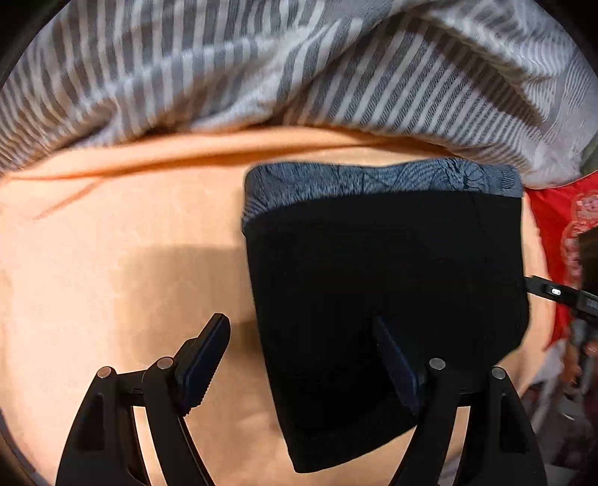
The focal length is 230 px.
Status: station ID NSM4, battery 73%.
1. what depth is the orange bed sheet at [112, 262] at
Roughly is fine. Don't use digits.
Twelve centimetres.
2. Can you estimate how far the orange bed sheet at [112, 262] is from pixel [387, 294]? Roughly is fine. Don't use digits.
Nineteen centimetres.
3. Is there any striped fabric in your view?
Yes, there is a grey and white striped cloth in view.
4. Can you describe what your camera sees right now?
I see a black piece of fabric with a patterned grey-blue band along its top edge, lying on a peach-coloured cloth. A grey and white striped cloth is bunched up across the top, and there is something red with a pattern at the right edge. Black gripper fingers reach in from the bottom of the view.
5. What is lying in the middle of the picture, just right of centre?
It is a folded piece of black fabric with a patterned grey-blue band along one edge.
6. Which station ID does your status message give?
The station ID is NSM4.
7. Estimate the distance between the camera and pixel [214, 358]. Roughly is fine. Don't use digits.
Nine centimetres.
